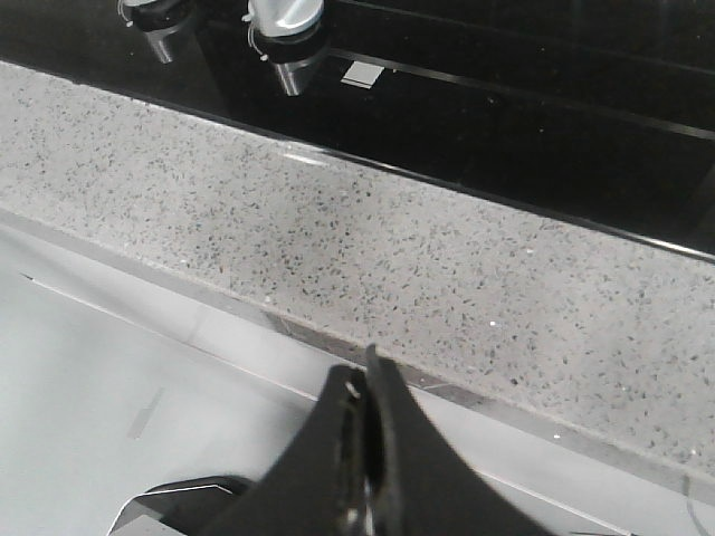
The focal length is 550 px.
Identify whichever of the point at (553, 202) and the point at (397, 509) lies farther from the camera. Answer: the point at (553, 202)
the point at (351, 334) vs the point at (324, 400), which is further away Answer: the point at (351, 334)
What's the camera depth reading for the point at (320, 284)? Answer: approximately 25.0 centimeters
distance from camera to the point at (217, 48)? Answer: approximately 32.0 centimeters
Give the depth of the point at (374, 73) relative to the camera. Answer: approximately 29.6 centimeters
Judging from the image, how far is the point at (397, 509) from the point at (351, 334)? Answer: approximately 17.2 centimeters
